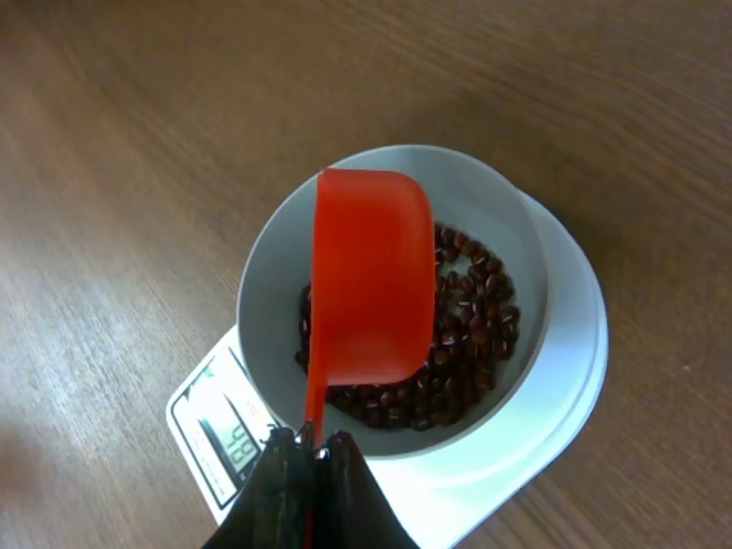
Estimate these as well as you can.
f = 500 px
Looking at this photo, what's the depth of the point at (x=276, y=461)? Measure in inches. 3.0 inches.
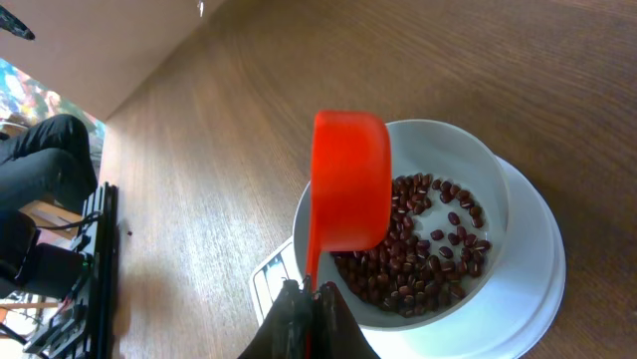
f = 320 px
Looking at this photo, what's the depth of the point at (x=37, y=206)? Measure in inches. 54.5 inches.
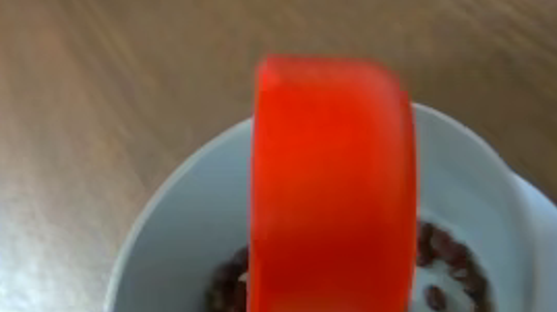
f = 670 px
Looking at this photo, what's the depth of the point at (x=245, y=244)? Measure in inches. 9.1 inches.
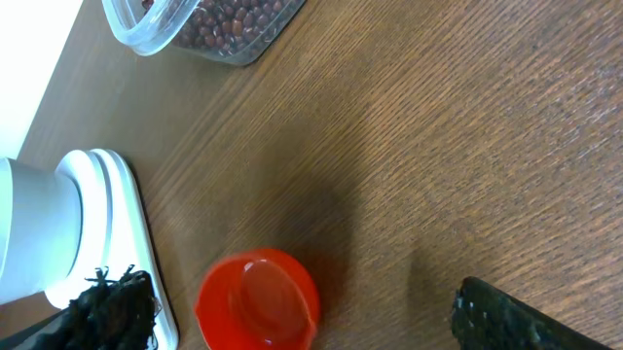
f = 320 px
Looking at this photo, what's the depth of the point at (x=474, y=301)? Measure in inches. 3.4 inches.
